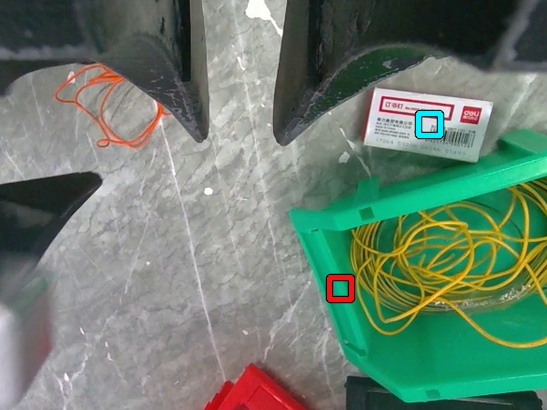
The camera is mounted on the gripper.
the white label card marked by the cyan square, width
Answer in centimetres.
3.8 cm
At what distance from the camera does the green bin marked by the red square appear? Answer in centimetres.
26.9 cm
